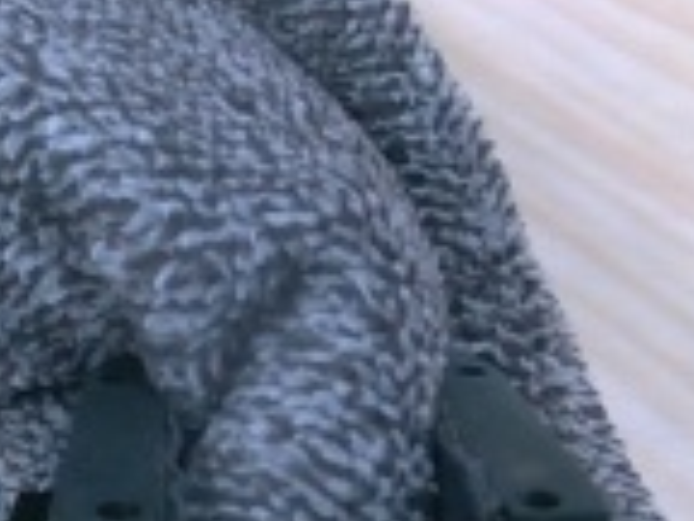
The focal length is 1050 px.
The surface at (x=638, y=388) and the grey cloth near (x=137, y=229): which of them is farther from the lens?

I think the surface at (x=638, y=388).

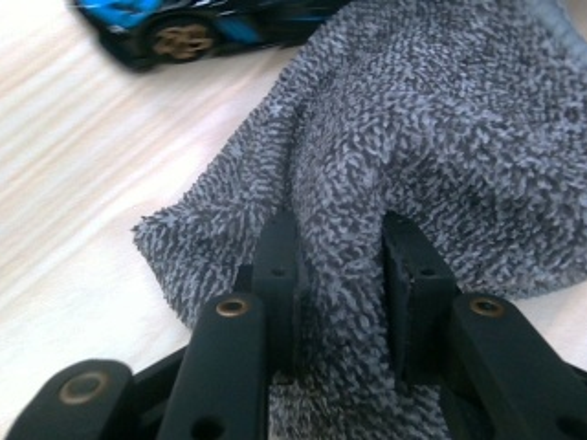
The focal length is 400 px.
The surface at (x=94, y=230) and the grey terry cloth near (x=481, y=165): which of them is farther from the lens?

I think the surface at (x=94, y=230).

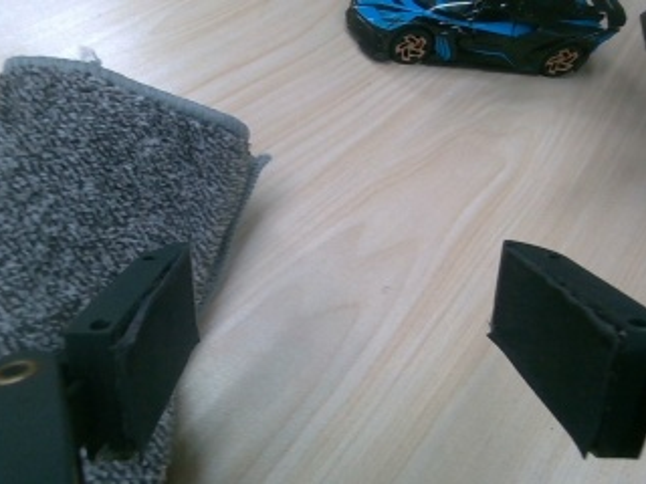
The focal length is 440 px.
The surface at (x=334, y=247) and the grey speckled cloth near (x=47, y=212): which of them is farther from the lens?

I think the surface at (x=334, y=247).

